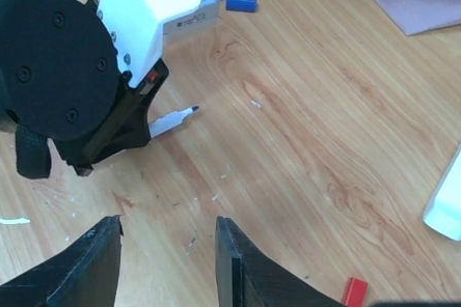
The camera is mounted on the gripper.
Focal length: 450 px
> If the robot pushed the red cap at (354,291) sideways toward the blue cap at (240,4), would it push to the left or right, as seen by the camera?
left
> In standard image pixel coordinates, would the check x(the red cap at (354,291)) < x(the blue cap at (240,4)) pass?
no
